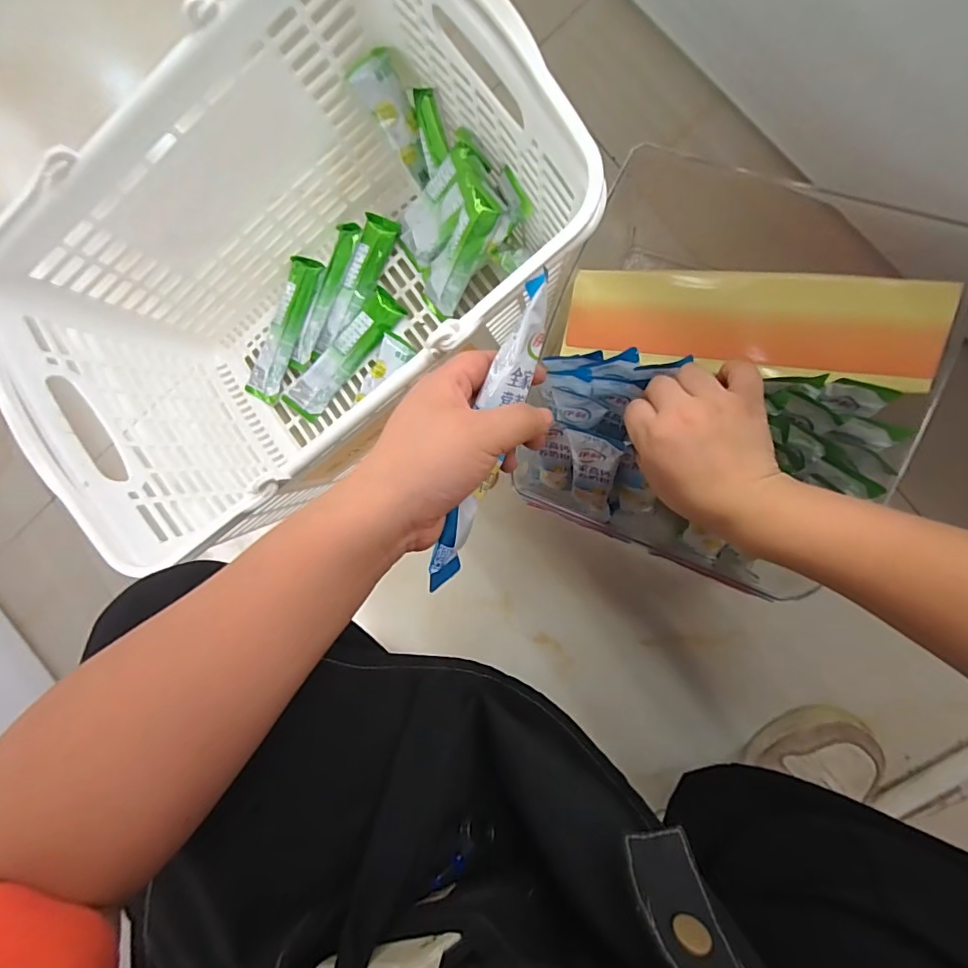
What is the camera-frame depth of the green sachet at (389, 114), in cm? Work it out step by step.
Opposite edges: (367, 53), (421, 188)
Actual size across the line of sight ≈ 13.2 cm
Apparent size = √((421 − 367)² + (188 − 53)²) = 145 px
Focal length ≈ 520 px
Distance = focal length × actual size / apparent size = 520 × 13.2 / 145 = 47.3 cm
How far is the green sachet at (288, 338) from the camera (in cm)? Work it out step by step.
Opposite edges: (310, 258), (258, 398)
Actual size across the line of sight ≈ 16.9 cm
Apparent size = √((310 − 258)² + (398 − 258)²) = 149 px
Distance = focal length × actual size / apparent size = 520 × 16.9 / 149 = 59.0 cm
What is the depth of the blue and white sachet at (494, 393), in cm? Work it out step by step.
Opposite edges: (546, 283), (429, 580)
Actual size across the line of sight ≈ 16.2 cm
Apparent size = √((546 − 429)² + (580 − 283)²) = 319 px
Distance = focal length × actual size / apparent size = 520 × 16.2 / 319 = 26.4 cm
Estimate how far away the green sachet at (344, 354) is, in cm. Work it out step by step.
Opposite edges: (394, 299), (294, 411)
Actual size across the line of sight ≈ 16.4 cm
Apparent size = √((394 − 294)² + (411 − 299)²) = 150 px
Distance = focal length × actual size / apparent size = 520 × 16.4 / 150 = 56.9 cm
